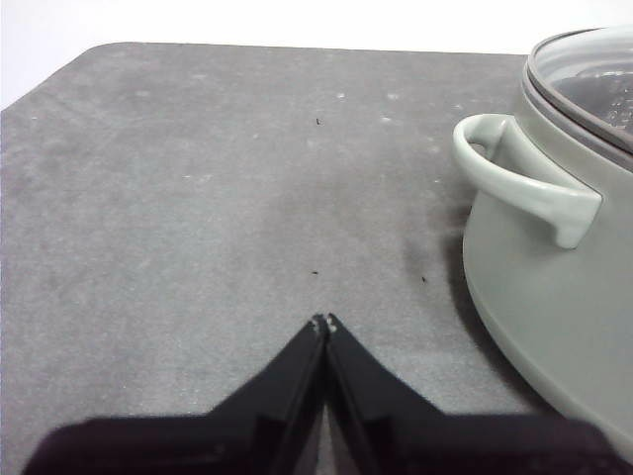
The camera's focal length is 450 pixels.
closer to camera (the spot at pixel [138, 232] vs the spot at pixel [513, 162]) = the spot at pixel [513, 162]
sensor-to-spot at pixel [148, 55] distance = 659 millimeters
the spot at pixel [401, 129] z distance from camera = 487 millimeters
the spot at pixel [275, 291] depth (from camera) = 289 millimeters
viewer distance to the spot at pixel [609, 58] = 271 millimeters
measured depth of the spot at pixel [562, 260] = 182 millimeters
